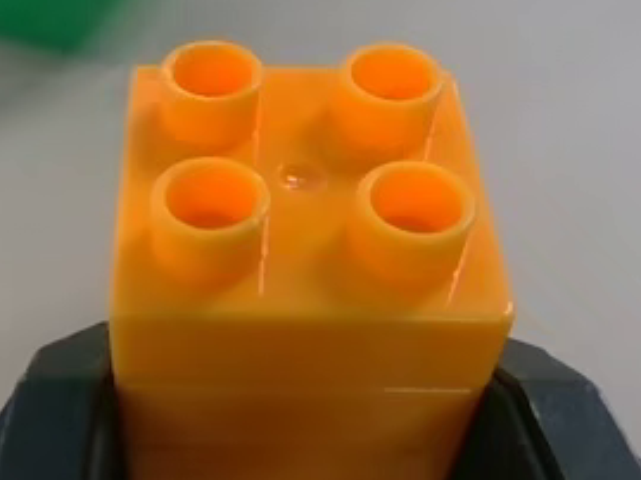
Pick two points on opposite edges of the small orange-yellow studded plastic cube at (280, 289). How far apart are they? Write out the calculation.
Real span ≈ 3.2 cm
Edge pixels: (113, 285), (509, 295)
Apparent span = √((509 - 113)² + (295 - 285)²) = 396 px
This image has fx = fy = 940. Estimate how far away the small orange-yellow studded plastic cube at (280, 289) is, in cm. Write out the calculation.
Depth = focal length · real span / apparent span = 940 · 3.2 / 396 = 7.6 cm
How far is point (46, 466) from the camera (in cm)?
7.0
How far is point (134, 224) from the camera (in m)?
0.08
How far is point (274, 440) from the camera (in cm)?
8.5
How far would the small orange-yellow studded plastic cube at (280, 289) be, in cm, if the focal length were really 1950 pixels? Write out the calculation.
Depth = focal length · real span / apparent span = 1950 · 3.2 / 396 = 15.8 cm
